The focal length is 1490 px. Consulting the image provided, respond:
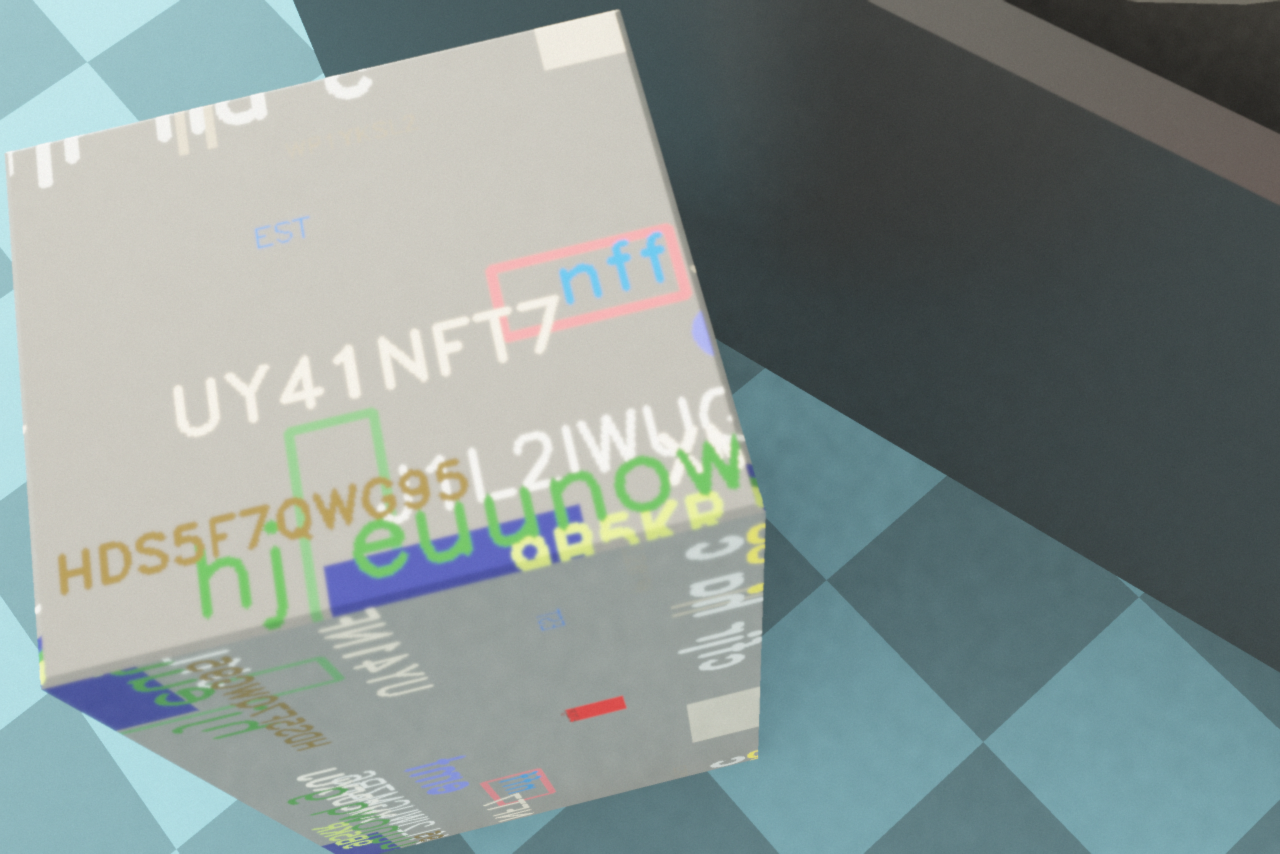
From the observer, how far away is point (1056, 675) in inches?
10.65

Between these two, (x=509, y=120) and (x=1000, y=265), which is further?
(x=1000, y=265)

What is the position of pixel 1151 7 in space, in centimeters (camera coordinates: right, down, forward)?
(7.3, -5.9, 21.1)

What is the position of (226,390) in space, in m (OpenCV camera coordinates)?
(-0.045, -0.004, 0.161)

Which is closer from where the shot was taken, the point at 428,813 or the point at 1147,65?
the point at 1147,65

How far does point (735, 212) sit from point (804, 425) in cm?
5.7

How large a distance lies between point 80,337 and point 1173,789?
0.647 ft

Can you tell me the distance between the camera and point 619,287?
163 mm

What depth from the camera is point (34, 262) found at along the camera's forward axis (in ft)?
0.556

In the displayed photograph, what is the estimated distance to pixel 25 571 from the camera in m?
0.292

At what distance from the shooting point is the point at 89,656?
0.150 metres

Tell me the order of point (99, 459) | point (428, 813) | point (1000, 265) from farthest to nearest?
point (428, 813) > point (1000, 265) > point (99, 459)

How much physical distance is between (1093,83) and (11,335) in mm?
232

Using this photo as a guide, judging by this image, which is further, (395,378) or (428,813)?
(428,813)

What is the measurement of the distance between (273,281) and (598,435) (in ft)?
0.137

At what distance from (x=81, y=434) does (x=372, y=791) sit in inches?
3.31

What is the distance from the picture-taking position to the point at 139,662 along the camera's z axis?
15.0 cm

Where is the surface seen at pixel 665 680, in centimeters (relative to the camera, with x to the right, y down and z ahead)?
(0.3, 3.5, 20.3)

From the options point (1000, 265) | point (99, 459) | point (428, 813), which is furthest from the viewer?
point (428, 813)

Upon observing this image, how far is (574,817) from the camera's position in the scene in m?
0.266

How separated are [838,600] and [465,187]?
13.7cm

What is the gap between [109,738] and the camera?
0.278 metres

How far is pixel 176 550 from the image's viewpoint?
0.154 meters
